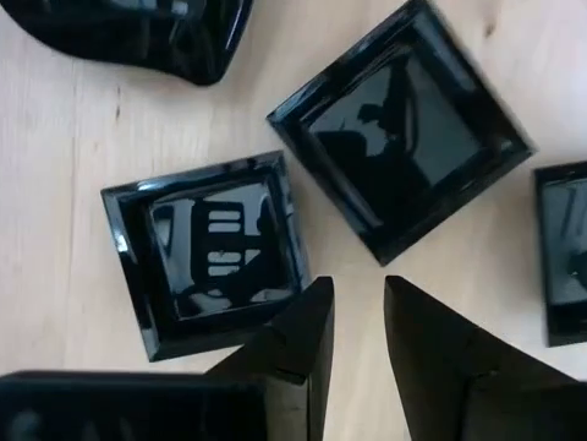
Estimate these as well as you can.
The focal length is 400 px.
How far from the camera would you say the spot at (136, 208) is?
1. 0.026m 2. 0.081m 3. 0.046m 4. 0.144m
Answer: 4
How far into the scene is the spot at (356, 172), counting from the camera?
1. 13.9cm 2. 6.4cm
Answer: 1
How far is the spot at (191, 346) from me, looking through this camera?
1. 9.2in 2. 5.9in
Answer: 2
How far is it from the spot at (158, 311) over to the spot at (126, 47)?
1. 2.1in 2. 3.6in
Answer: 2
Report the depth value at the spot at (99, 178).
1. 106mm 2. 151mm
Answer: 2
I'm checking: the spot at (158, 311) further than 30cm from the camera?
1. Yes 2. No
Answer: 2
